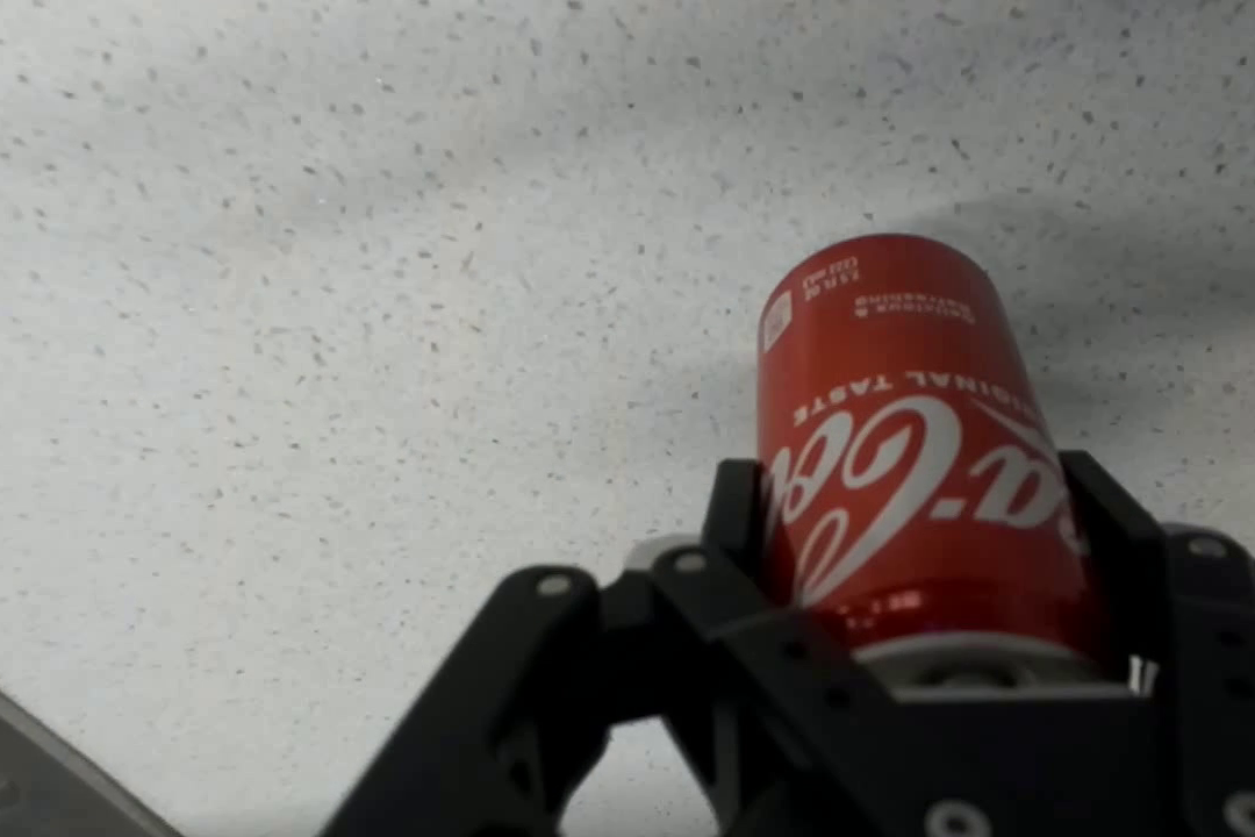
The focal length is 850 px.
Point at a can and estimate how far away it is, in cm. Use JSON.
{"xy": [920, 530], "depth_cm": 12.5}
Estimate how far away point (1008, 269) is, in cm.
22.1
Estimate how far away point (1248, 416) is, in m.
0.249
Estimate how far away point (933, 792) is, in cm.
7.2
